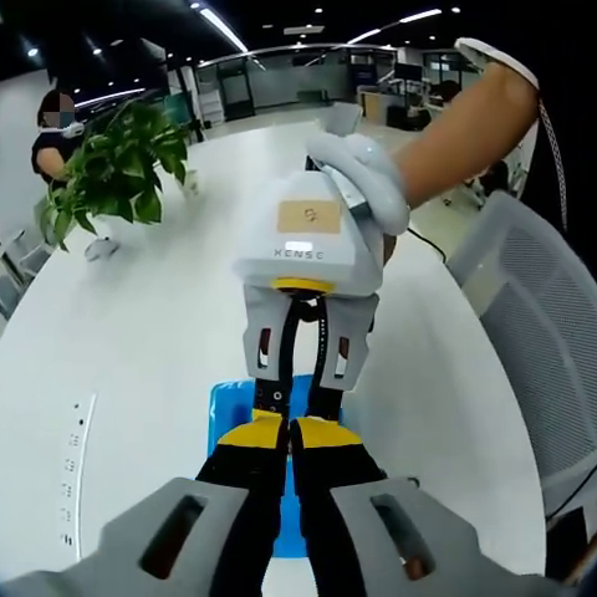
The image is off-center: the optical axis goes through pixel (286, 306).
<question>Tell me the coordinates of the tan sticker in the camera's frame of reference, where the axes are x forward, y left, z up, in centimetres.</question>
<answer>(10.1, -0.4, 3.3)</answer>
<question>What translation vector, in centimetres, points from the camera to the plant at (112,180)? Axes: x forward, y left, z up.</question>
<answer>(39.3, 34.4, 23.4)</answer>
